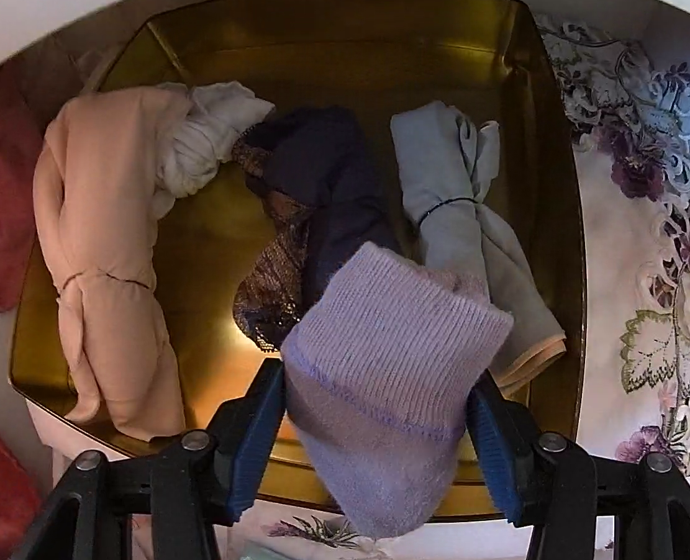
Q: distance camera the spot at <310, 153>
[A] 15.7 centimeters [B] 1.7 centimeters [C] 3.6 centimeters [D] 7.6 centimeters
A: [A]
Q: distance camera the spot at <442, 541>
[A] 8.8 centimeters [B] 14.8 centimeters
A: [B]
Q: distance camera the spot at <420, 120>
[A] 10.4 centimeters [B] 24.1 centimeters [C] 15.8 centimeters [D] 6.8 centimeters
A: [C]
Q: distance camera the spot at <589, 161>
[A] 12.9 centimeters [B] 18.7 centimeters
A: [B]
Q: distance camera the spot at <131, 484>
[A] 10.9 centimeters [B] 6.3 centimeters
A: [B]
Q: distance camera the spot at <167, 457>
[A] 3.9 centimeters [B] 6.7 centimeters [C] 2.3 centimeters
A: [B]
